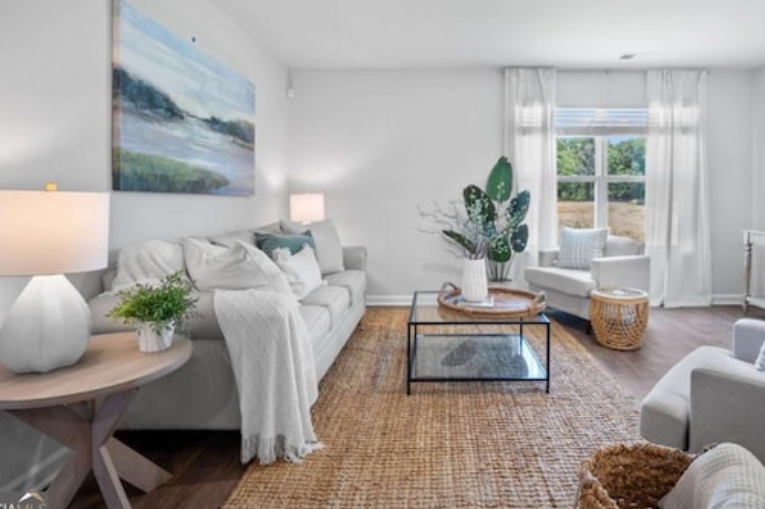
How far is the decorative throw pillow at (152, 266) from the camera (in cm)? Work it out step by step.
Edge pixels: (110, 285), (184, 263)
Real size ~ 36.9 cm
Size in pixels = sqrt((184 - 110)**2 + (285 - 263)**2) = 77 px
Focal length ~ 440 px
Depth = focal length * real size / size in pixels = 440 * 36.9 / 77 = 210.9 cm
